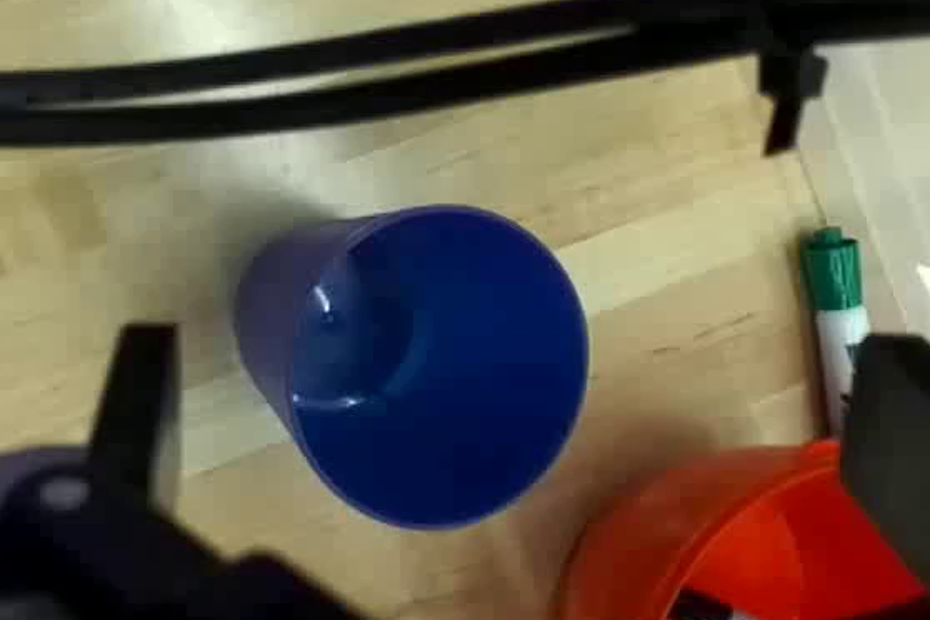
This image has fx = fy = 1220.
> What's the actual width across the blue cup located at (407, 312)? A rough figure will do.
roughly 9 cm
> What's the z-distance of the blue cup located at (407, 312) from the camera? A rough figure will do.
roughly 40 cm
